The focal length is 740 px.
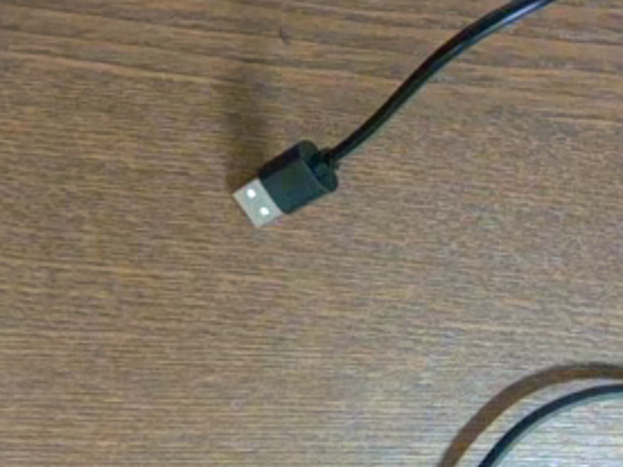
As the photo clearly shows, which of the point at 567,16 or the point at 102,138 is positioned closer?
the point at 102,138

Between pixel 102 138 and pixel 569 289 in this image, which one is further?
pixel 569 289

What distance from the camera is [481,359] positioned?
22.0 centimetres

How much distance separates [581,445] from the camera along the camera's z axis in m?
0.228

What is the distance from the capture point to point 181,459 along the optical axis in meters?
0.203

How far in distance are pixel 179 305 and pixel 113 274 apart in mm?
20

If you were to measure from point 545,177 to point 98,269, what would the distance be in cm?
12.9

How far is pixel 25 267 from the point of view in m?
0.192

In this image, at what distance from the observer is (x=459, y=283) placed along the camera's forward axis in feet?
0.714

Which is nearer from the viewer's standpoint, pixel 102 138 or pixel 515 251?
pixel 102 138

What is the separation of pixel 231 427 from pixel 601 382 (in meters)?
0.111

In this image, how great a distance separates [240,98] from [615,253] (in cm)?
11.8

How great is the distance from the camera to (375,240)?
0.212 meters

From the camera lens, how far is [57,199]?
193mm

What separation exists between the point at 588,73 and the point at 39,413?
0.182 m

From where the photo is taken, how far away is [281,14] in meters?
0.203

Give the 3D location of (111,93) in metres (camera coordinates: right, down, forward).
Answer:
(-0.054, -0.038, 0.194)

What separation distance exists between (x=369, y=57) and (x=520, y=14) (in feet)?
0.142

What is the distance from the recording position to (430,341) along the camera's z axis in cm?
21.7

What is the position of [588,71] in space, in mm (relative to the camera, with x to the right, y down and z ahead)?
(77, -46, 222)

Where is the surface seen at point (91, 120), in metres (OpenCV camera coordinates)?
(-0.060, -0.030, 0.193)
